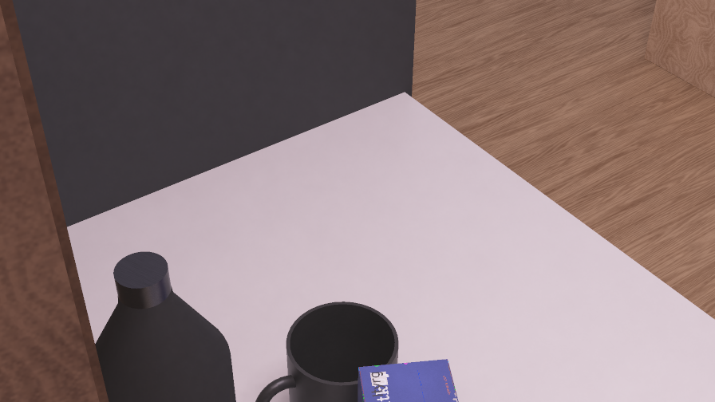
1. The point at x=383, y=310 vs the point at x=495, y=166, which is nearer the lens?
point at x=383, y=310
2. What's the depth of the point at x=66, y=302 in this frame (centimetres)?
24.1
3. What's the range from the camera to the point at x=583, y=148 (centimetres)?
253.9
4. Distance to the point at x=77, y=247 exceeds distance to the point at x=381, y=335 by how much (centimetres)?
22.0
